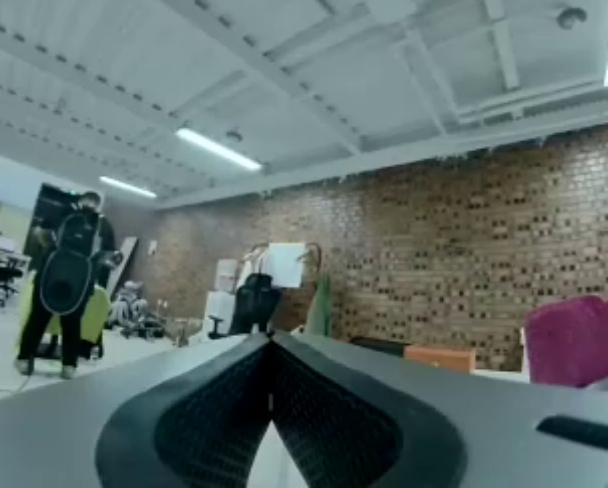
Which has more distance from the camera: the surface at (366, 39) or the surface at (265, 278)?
That would be the surface at (265, 278).
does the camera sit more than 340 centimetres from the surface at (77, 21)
no
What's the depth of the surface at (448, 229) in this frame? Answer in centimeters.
Close to 285 centimetres.
